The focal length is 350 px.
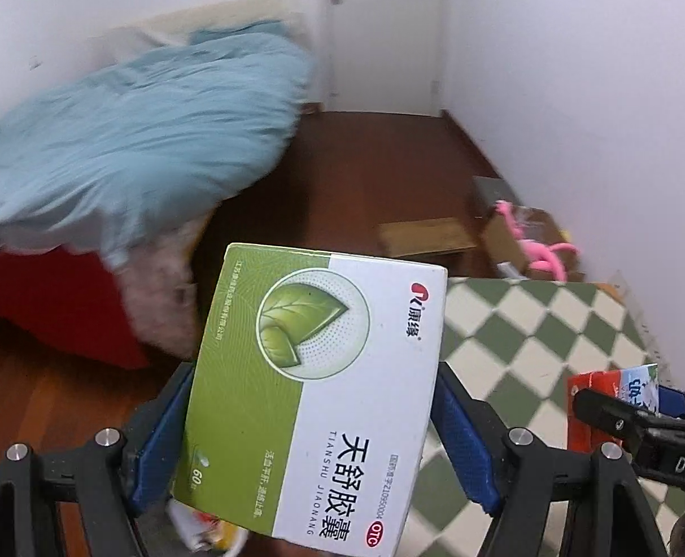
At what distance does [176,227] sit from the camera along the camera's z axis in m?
0.57

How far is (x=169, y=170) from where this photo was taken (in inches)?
19.71

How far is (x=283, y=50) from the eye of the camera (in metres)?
1.57

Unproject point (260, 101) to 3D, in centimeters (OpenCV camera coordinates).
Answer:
(-25.7, -57.4, 99.6)

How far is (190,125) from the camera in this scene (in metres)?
0.71

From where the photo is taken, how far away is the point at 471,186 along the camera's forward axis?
1.50 meters

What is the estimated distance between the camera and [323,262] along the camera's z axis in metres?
0.10

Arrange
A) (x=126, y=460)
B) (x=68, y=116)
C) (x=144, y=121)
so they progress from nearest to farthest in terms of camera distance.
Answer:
(x=126, y=460)
(x=144, y=121)
(x=68, y=116)

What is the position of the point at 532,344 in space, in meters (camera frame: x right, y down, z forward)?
(0.288, 0.099, 0.458)

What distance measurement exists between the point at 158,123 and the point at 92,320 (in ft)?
1.75

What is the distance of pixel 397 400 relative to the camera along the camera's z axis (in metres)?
0.09

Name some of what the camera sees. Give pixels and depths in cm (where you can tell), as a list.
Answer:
- cardboard box (429, 234): 98.4 cm
- milk carton (601, 383): 16.3 cm
- pink toy (544, 251): 93.5 cm
- brown wooden floor (367, 161): 176.0 cm
- blue quilt (113, 144)

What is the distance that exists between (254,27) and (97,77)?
101.2 cm

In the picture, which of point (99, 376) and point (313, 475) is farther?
point (99, 376)

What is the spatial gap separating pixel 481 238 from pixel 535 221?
227 millimetres

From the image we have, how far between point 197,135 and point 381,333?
0.72 meters

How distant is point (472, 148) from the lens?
1871 millimetres

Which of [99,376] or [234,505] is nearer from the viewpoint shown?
[234,505]
